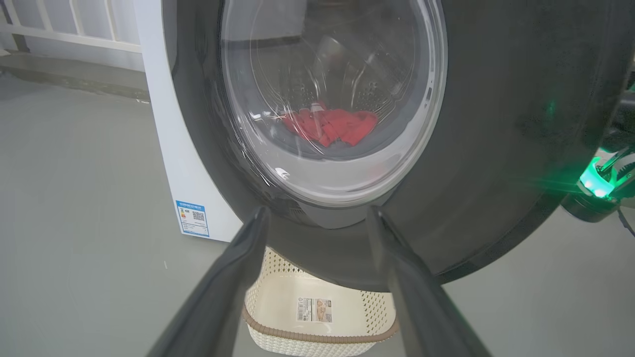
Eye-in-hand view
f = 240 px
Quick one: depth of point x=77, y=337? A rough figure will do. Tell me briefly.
About 0.39 meters from the camera.
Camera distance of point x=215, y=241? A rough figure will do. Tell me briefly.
It's 0.60 meters away.
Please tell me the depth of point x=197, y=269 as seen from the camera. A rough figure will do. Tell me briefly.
Roughly 0.54 meters.
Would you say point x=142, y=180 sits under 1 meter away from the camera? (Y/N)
Y
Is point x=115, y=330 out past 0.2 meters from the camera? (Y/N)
Y
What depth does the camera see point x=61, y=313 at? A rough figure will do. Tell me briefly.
Close to 0.42 meters.
